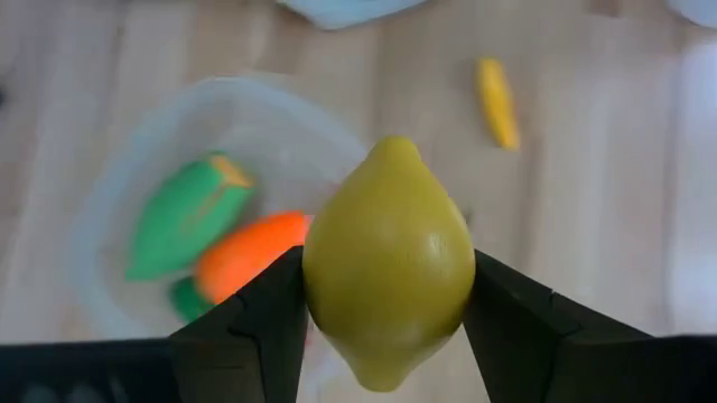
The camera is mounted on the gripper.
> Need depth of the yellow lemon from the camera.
7.5 centimetres
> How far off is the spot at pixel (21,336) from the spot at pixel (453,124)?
32.7 centimetres
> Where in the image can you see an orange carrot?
(242,256)
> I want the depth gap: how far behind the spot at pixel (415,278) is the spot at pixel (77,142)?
17.6 centimetres
